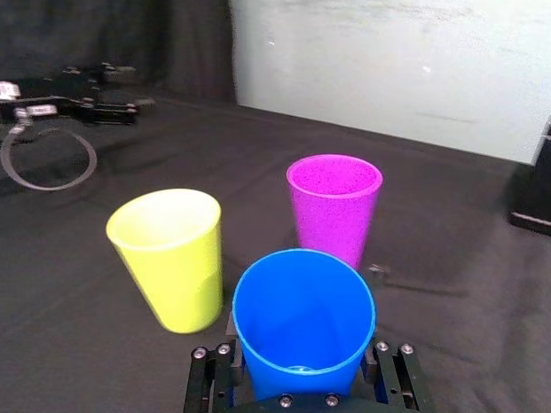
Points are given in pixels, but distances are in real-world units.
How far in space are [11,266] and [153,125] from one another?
362 mm

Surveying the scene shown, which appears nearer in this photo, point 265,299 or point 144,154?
point 265,299

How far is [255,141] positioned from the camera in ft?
1.709

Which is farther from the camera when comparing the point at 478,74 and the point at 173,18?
the point at 173,18

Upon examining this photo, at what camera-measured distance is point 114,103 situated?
0.380m

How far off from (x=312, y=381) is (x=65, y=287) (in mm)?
233

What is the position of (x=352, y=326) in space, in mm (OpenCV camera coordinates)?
(37, 57, 165)

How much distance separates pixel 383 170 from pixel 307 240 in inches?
8.21

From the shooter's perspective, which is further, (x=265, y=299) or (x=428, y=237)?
(x=428, y=237)

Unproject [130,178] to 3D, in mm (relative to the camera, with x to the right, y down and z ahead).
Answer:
(-180, -35, 437)

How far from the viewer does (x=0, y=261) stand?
30.9cm

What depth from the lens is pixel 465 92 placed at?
65.4cm

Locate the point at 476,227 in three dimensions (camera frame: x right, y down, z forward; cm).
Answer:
(18.5, 1.9, 31.6)

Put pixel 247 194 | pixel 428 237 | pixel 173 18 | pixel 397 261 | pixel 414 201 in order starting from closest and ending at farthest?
pixel 397 261, pixel 428 237, pixel 414 201, pixel 247 194, pixel 173 18

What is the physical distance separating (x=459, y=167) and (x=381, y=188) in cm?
11.1

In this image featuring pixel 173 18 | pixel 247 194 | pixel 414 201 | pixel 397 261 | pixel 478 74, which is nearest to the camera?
pixel 397 261

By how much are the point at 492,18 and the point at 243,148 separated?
476mm

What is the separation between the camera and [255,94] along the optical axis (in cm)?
100.3

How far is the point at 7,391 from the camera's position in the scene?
8.03 inches

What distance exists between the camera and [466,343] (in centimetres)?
21.6

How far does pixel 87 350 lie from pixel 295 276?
155 mm

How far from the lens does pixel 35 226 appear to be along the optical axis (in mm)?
354

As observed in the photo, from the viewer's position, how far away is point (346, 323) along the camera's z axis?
16.9cm
